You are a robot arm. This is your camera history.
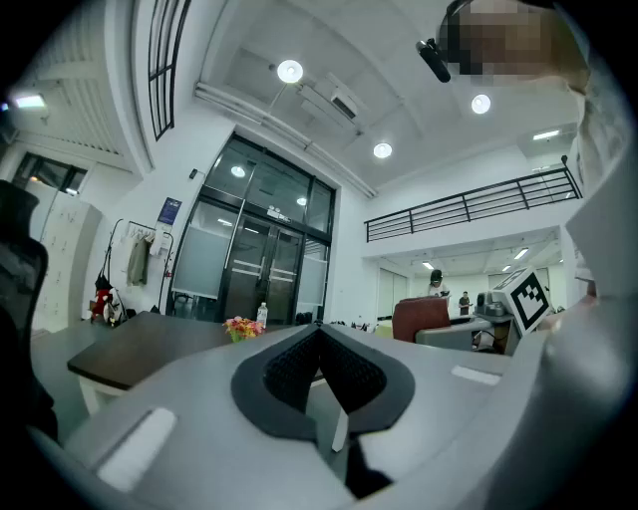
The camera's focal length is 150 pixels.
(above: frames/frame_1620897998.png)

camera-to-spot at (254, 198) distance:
3.13 m.
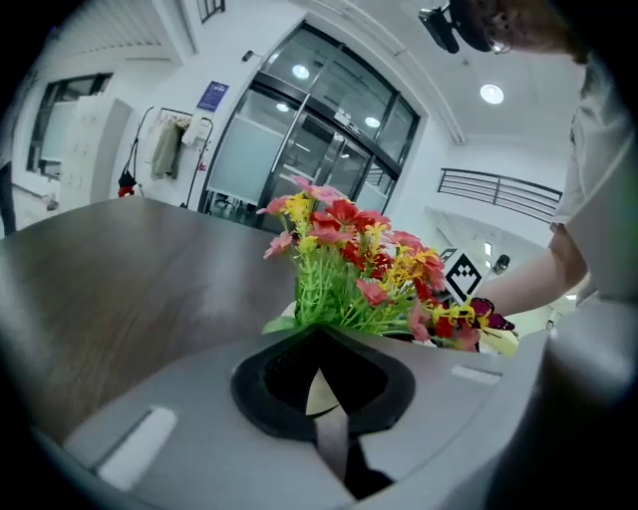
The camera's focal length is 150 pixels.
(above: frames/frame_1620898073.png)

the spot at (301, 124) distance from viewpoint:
1.98 m.
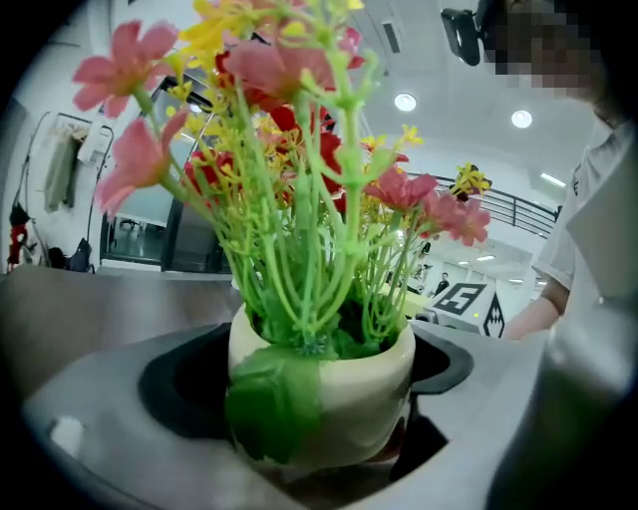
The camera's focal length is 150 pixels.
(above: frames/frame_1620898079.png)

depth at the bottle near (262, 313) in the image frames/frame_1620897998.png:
1.03 m.
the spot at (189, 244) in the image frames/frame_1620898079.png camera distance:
1.83 m.
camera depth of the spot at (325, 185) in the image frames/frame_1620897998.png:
4.52 m.
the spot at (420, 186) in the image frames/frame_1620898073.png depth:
3.02 m.
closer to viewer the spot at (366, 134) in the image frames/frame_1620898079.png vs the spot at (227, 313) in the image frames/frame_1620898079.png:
The spot at (227, 313) in the image frames/frame_1620898079.png.
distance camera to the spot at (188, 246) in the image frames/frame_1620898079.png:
1.83 m.
